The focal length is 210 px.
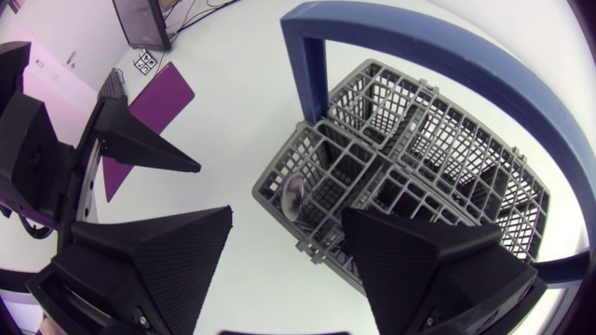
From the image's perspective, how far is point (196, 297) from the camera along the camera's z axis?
64mm

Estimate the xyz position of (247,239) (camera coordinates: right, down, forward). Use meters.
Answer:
(-0.053, 0.105, 0.251)

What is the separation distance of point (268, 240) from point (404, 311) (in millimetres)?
212

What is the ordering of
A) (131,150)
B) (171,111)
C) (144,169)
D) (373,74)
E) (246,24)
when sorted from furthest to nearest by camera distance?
(246,24) > (171,111) > (144,169) > (373,74) > (131,150)

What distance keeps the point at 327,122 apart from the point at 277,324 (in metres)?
0.24

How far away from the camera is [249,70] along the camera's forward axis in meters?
0.37

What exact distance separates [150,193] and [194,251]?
348mm

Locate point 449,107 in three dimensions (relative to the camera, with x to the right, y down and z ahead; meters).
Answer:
(0.119, -0.037, 0.122)

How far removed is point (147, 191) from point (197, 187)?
0.13m

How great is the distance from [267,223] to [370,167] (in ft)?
0.54

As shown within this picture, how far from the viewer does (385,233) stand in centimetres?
6.6

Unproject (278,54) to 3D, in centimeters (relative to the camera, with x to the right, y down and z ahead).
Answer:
(-2.0, -19.3, 36.6)

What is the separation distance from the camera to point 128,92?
0.53m

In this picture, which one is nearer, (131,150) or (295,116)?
(131,150)

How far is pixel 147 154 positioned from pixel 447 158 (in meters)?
0.20

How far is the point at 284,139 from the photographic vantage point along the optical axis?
291 mm

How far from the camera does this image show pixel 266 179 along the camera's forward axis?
141 millimetres

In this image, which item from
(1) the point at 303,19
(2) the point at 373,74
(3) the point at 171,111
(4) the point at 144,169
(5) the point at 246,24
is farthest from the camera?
(5) the point at 246,24

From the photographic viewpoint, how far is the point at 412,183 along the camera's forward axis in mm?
115

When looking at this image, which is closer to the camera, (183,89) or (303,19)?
(303,19)

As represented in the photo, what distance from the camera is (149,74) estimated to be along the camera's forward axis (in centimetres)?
52.2

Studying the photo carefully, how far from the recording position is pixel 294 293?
0.687 feet
